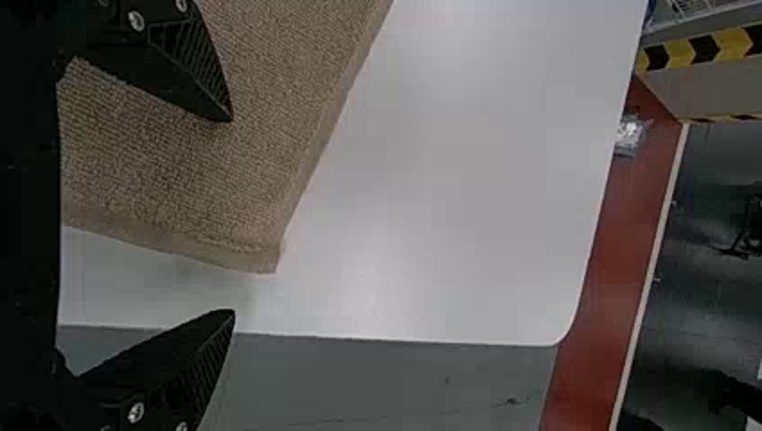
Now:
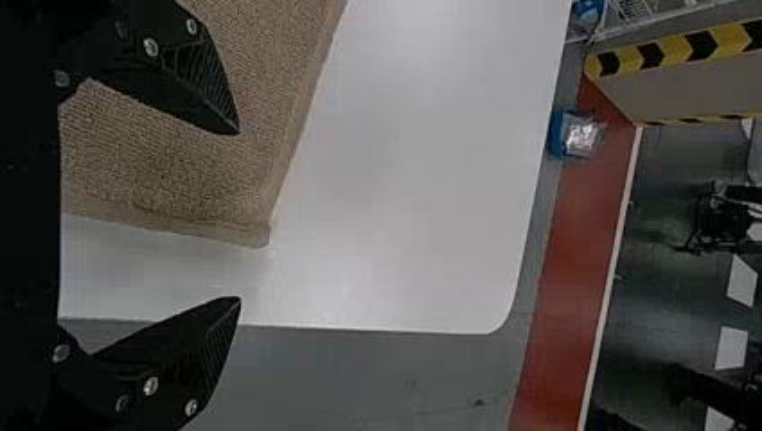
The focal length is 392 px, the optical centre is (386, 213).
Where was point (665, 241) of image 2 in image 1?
[710, 243]
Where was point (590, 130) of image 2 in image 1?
[634, 127]
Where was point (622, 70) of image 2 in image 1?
[671, 65]
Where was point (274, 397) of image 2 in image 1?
[312, 387]
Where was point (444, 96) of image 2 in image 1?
[521, 116]
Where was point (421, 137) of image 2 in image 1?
[499, 157]
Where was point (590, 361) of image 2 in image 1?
[624, 365]
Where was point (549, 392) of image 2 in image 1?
[580, 394]
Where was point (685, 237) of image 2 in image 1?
[732, 240]
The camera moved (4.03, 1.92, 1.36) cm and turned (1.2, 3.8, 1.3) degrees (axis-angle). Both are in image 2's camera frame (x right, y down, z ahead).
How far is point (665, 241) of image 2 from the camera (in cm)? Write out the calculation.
In image 1: (710, 243)
Lens distortion: small
With the camera's turn undone = (710, 243) rotated by (-1.2, -3.8, -1.3) degrees = (670, 243)
Parallax in x = 670 - 665 = 5 px, too small to triangulate
Depth by eye ≈ 320.5 cm
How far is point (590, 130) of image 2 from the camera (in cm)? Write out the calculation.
In image 1: (634, 127)
Lens distortion: small
With the camera's turn undone = (634, 127) rotated by (-1.2, -3.8, -1.3) degrees = (596, 134)
Parallax in x = 596 - 590 = 6 px, too small to triangulate
Depth by eye ≈ 189.7 cm
